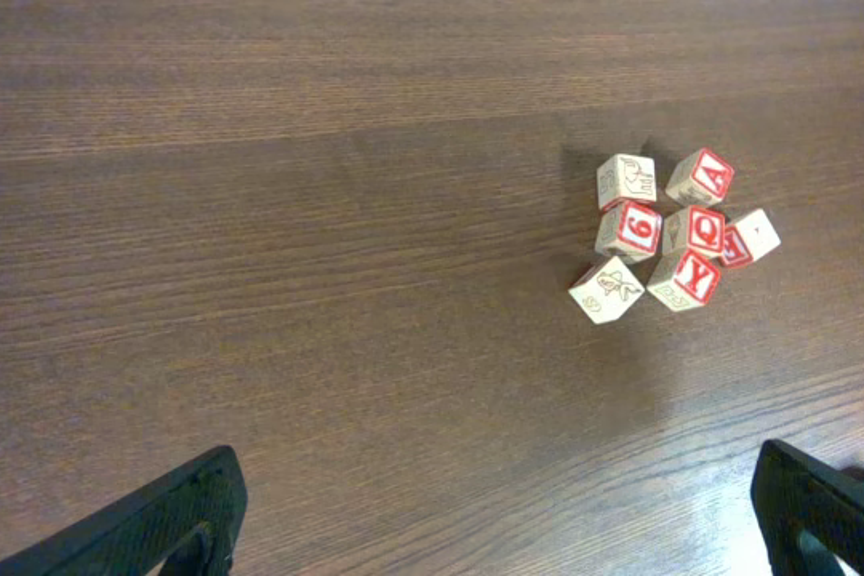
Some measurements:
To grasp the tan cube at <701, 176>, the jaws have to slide right.
